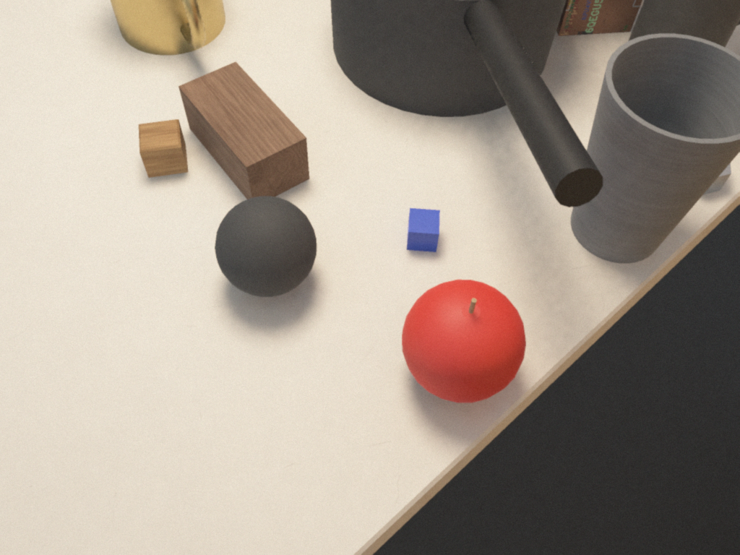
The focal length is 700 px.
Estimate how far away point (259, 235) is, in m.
0.366
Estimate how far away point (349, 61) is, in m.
0.500
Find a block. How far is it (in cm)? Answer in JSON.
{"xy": [246, 132], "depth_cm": 43.1}
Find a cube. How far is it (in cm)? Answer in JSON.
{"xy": [162, 148], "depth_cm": 43.9}
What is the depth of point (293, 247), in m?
0.372
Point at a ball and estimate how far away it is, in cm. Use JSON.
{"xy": [265, 246], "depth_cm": 36.6}
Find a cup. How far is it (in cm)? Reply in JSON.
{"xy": [650, 155], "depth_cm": 34.3}
